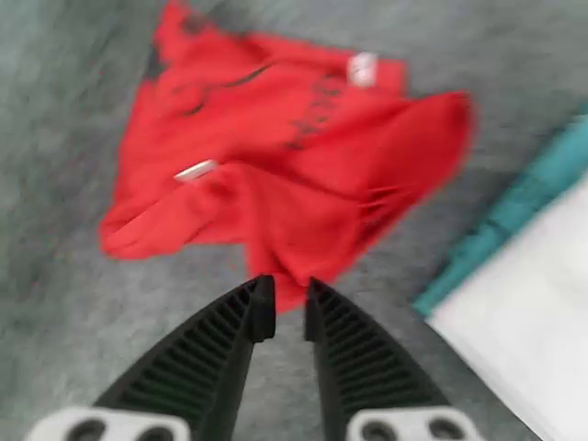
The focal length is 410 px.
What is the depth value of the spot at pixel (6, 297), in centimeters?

Somewhere near 25.3 cm.

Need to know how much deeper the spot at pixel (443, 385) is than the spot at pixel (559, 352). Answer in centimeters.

I'd say 3.5 cm.

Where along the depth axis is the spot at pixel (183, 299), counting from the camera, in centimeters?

I'd say 25.7 cm.

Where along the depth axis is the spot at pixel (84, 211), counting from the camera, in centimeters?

Roughly 25.1 cm.

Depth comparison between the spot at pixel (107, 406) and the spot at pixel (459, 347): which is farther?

The spot at pixel (459, 347), I'd say.

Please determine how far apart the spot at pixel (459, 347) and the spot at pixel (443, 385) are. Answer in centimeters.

It's about 3.9 cm.

